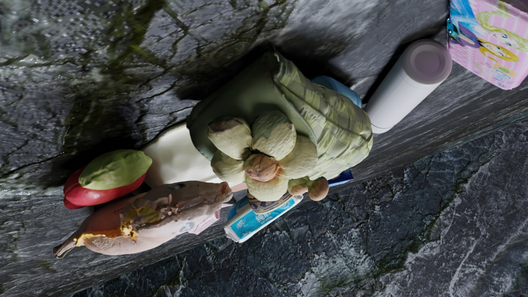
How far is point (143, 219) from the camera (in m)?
0.438
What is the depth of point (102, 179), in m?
0.480
